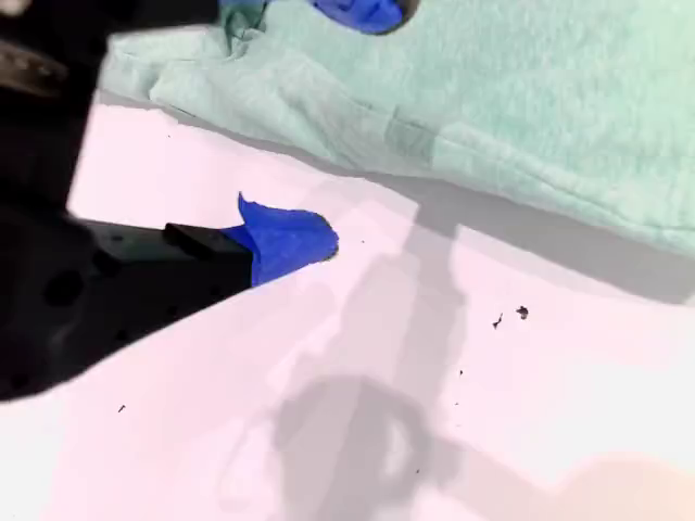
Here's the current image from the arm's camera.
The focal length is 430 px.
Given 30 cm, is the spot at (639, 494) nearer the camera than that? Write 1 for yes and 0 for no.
1
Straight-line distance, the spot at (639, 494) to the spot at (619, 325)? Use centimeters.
It's about 4 cm.
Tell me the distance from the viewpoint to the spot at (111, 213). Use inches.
I'd estimate 9 in.
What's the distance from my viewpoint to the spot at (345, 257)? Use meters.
Roughly 0.16 m.
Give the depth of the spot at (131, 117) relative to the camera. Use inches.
It's 9 in away.
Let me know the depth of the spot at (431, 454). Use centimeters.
Looks like 13 cm.
